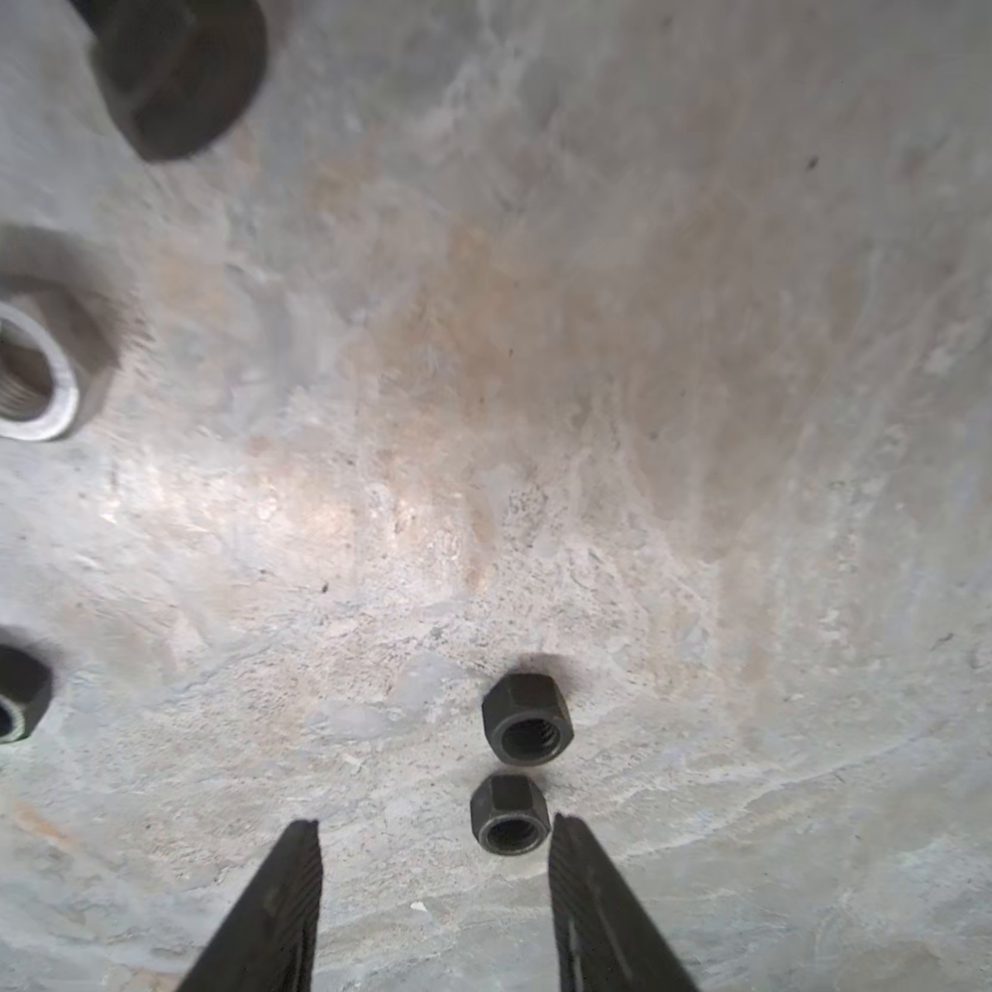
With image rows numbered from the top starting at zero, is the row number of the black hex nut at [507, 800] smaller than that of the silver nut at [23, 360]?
no
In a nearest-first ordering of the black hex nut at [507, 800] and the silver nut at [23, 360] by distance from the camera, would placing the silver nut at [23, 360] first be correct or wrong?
correct
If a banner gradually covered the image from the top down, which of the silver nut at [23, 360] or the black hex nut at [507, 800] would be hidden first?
the silver nut
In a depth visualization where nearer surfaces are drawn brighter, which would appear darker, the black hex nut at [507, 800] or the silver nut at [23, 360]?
the black hex nut
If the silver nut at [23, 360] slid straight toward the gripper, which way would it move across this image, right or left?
right
